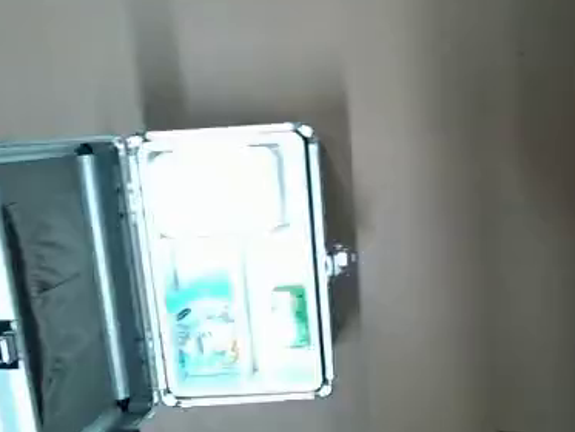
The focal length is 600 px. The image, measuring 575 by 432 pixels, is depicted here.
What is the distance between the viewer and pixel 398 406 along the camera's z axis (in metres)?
0.667

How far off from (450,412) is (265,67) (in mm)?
434

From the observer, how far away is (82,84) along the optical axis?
0.645 meters

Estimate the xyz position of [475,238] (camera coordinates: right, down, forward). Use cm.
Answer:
(20.5, 2.4, 63.3)

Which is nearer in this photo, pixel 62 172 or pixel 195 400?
pixel 62 172

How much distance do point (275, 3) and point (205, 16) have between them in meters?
0.071

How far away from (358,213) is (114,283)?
25.5 centimetres

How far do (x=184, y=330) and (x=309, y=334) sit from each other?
11.9cm

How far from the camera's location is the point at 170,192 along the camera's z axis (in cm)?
54.3

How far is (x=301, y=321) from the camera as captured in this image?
559 mm

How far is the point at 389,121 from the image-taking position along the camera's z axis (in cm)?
62.4

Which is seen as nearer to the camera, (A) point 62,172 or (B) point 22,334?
(B) point 22,334

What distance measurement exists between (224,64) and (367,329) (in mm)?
321

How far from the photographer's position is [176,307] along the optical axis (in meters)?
0.570

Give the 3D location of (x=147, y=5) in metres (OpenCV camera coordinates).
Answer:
(-0.138, -0.210, 0.629)

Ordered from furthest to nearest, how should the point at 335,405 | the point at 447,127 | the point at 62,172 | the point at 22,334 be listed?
the point at 335,405
the point at 447,127
the point at 62,172
the point at 22,334

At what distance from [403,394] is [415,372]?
1.17 inches

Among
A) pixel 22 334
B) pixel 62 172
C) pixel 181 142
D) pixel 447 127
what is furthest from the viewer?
pixel 447 127

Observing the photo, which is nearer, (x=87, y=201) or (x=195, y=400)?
(x=87, y=201)

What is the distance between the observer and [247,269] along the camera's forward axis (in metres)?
0.561

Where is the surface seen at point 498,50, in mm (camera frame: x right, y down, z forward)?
(218, -171, 604)

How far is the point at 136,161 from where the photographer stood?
1.754ft

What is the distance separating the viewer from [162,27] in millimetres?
630
